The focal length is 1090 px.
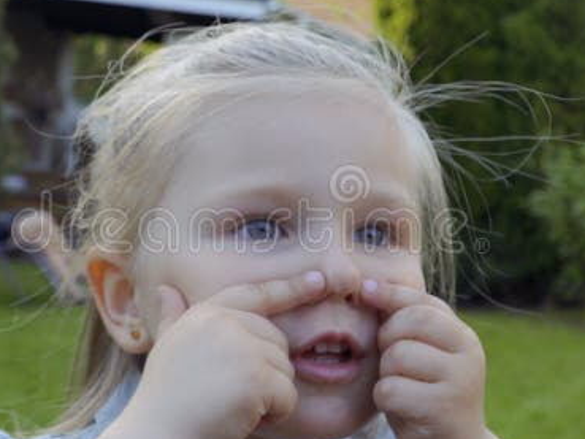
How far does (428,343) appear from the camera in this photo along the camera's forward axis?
1.25 meters

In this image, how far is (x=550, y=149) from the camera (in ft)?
31.3

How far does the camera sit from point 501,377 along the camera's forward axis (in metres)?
6.43

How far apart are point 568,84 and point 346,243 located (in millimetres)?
8665

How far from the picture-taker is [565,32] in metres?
9.66

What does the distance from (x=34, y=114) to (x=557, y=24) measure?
8.28 m

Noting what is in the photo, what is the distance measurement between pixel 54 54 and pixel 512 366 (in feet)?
38.9

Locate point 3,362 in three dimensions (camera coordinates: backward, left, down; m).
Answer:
(-6.32, 1.69, 0.83)

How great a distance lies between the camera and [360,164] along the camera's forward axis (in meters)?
1.38

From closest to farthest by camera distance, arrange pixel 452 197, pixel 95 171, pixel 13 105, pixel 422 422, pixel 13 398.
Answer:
pixel 422 422 < pixel 95 171 < pixel 452 197 < pixel 13 398 < pixel 13 105

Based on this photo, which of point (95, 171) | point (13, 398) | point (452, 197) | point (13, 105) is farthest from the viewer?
point (13, 105)

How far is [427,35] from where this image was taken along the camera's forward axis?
31.2 ft

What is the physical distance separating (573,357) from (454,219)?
17.8 feet

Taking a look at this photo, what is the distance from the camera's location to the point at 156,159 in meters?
1.51

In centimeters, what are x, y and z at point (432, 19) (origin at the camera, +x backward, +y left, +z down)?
(-950, -121, -173)

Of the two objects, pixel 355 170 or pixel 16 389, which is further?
pixel 16 389

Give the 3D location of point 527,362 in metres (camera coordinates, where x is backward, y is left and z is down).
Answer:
(-7.01, -1.49, 0.91)

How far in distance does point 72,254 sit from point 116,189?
1.41 feet

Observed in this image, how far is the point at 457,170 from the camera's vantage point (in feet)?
6.34

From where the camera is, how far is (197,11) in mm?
12994

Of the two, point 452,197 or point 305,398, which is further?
point 452,197

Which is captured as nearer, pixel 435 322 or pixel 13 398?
pixel 435 322

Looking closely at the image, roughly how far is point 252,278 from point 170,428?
0.21 metres
